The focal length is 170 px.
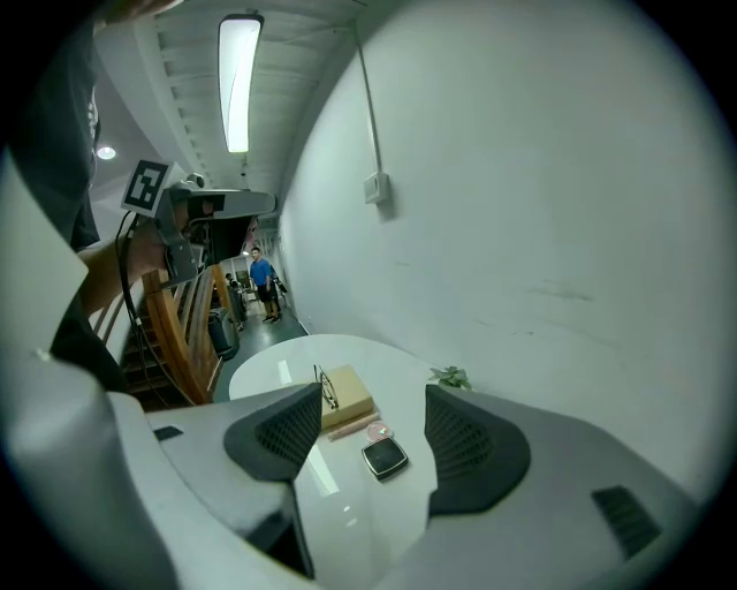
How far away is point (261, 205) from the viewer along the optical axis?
17.7 cm

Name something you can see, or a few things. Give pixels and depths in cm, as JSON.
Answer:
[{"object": "pink stick", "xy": [354, 425], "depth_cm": 32.6}, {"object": "black compact", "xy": [386, 460], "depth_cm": 24.2}, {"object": "tan box", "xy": [347, 398], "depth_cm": 36.1}]

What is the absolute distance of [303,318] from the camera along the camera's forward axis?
2.639 m

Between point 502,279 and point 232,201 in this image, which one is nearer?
point 232,201

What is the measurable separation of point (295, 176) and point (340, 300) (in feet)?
5.071

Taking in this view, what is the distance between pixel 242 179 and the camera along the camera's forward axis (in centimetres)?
196.0

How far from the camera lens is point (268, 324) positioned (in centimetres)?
352.1

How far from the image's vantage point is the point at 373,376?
0.491 m

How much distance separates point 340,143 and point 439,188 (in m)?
0.697

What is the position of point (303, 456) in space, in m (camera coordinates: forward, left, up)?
(0.079, 0.040, -0.094)

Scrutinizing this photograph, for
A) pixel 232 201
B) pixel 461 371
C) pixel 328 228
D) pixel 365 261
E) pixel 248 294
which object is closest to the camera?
pixel 232 201

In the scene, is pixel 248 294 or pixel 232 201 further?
pixel 248 294

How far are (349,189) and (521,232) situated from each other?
2.341 feet

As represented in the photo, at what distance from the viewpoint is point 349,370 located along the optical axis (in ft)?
1.510

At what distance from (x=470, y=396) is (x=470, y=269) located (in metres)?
0.341

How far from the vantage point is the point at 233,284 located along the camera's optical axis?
11.361ft

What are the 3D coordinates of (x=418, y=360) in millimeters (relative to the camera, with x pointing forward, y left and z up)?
(534, -156, -194)

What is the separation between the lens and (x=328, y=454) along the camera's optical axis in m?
0.263
